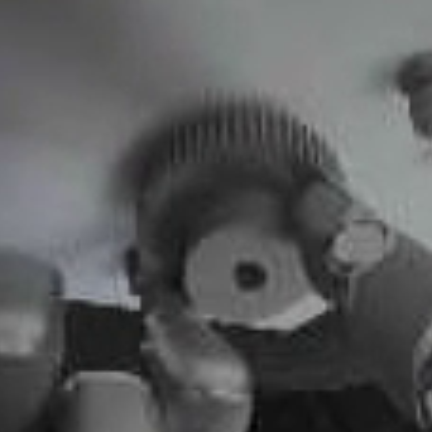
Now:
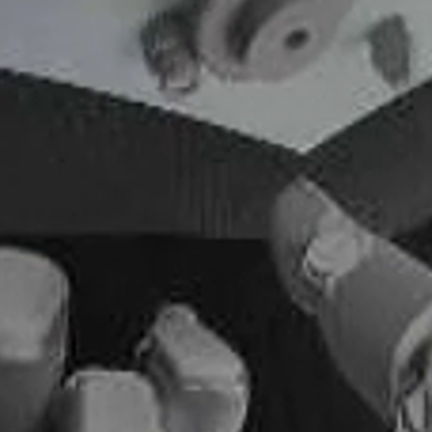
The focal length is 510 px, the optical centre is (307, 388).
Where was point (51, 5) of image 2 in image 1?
[31, 238]
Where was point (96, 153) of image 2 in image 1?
[78, 342]
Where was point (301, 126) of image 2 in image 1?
[283, 312]
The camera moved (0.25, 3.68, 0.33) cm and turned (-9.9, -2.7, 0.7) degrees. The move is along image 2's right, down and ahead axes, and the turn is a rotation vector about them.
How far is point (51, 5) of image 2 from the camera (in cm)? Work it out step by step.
Match in image 1: (31, 238)
Lens distortion: too large to triangulate
Estimated depth ≈ 12.9 cm
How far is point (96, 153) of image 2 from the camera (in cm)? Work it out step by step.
Match in image 1: (78, 342)
Lens distortion: too large to triangulate
Estimated depth ≈ 23.4 cm
